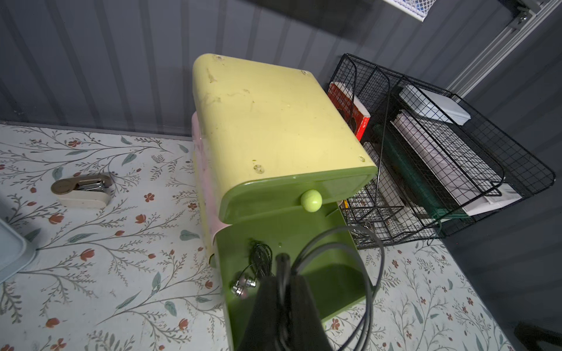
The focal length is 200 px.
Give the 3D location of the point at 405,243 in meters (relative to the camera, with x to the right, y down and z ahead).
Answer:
(0.310, 0.161, 0.492)

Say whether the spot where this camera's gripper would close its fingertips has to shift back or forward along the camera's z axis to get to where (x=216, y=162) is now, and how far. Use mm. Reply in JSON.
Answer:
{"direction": "forward", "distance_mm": 88}

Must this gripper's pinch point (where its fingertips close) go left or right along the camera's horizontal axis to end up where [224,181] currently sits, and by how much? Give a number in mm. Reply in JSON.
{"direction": "left", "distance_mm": 48}

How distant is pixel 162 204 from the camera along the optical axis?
35.4 cm

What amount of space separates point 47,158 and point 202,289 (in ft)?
1.114

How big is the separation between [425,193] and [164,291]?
1.762 ft

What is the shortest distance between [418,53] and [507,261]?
0.520m

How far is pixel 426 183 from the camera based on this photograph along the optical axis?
45.7cm

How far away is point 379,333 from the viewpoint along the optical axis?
345 millimetres

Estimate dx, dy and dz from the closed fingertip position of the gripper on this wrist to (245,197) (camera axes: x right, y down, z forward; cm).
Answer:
(-3.2, -3.1, 8.2)

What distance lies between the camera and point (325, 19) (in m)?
0.371

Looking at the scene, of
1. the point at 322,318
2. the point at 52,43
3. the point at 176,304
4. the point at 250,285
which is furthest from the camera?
the point at 52,43

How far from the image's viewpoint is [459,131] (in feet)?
1.766

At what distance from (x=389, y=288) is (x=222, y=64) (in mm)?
484

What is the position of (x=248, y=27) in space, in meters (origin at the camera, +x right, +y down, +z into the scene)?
(-0.057, -0.246, 0.352)

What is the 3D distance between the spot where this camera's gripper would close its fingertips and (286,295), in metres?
0.013

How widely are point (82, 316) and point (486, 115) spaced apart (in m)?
0.896

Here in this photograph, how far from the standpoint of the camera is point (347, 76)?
0.450m

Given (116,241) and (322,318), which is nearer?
(322,318)

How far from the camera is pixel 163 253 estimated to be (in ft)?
1.015

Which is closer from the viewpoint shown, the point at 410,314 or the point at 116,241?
the point at 116,241

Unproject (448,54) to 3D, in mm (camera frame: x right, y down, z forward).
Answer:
(420, -283, 491)

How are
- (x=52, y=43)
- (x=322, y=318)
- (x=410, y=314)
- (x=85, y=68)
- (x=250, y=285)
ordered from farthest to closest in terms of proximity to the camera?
(x=410, y=314)
(x=85, y=68)
(x=52, y=43)
(x=250, y=285)
(x=322, y=318)

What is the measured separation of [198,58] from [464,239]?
29.87 inches

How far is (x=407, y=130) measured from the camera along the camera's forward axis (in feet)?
1.609

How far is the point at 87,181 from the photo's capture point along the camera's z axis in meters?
0.312

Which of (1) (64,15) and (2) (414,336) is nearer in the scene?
(1) (64,15)
